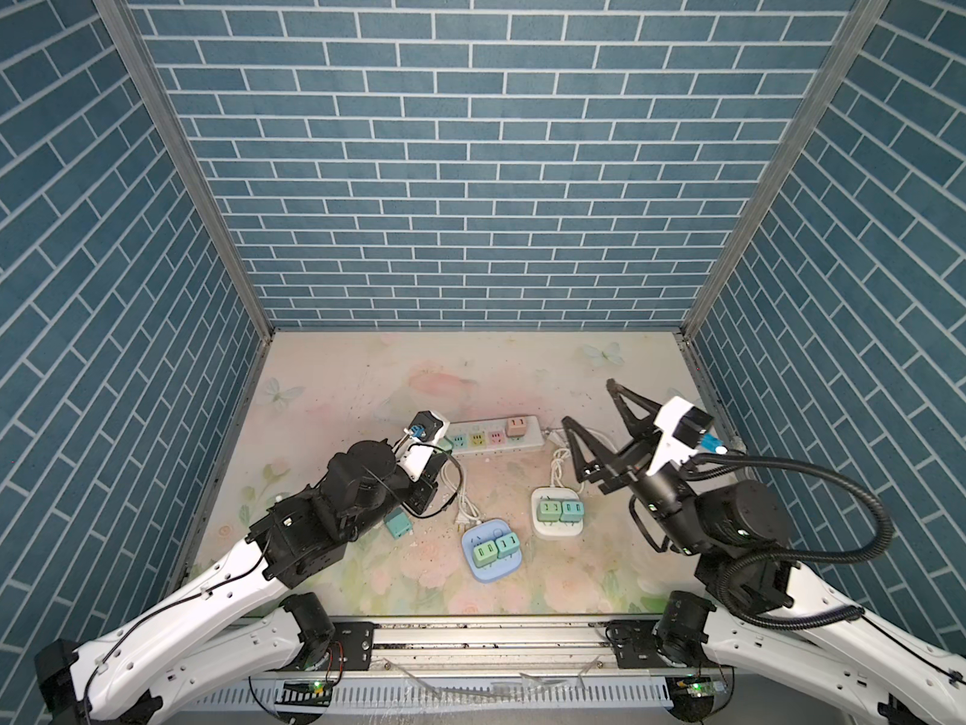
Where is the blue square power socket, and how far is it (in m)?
(507, 567), 0.813 m
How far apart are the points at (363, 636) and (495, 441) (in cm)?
44.2
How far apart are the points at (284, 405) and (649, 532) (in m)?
0.863
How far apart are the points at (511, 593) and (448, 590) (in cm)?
11.5
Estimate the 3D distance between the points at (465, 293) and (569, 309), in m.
0.289
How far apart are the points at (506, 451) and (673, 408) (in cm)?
54.4
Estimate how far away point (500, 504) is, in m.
0.918
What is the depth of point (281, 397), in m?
1.095
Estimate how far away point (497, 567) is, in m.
0.811
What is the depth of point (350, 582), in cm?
82.1
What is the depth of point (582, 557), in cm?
85.2
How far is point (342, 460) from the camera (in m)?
0.488
